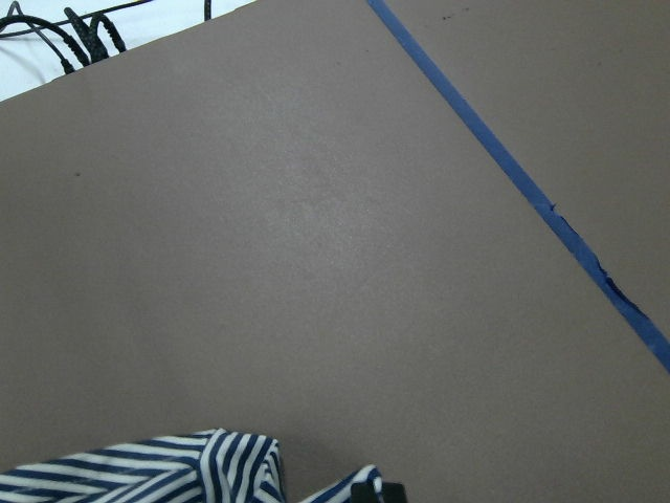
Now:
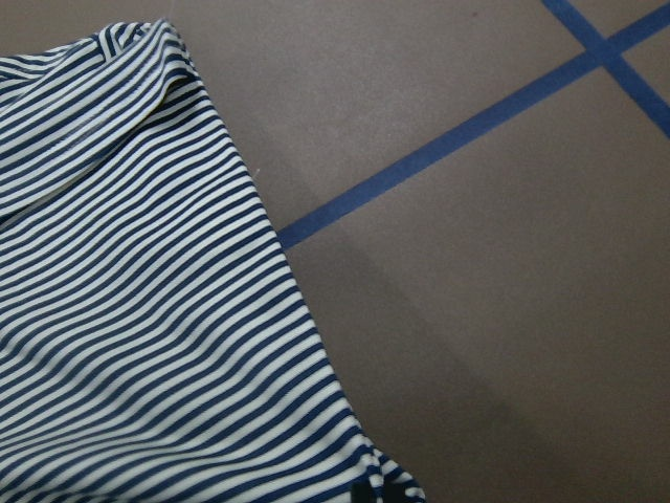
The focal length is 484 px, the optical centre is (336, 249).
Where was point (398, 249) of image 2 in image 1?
out of view
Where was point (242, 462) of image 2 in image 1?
out of view
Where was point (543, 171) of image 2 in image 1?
out of view
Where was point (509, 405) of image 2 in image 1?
out of view
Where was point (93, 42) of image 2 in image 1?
[192, 470]
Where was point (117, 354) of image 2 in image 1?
out of view
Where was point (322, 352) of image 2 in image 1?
out of view
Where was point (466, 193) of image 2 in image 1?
out of view
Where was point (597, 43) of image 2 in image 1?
out of view
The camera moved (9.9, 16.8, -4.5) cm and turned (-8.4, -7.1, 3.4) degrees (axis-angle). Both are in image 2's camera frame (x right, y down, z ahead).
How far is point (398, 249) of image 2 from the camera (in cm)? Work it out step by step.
Match in image 1: out of view, so can't triangulate
Estimated depth ≈ 21.3 cm
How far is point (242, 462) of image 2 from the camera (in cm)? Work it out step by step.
Match in image 1: out of view, so can't triangulate
Estimated depth ≈ 18.1 cm
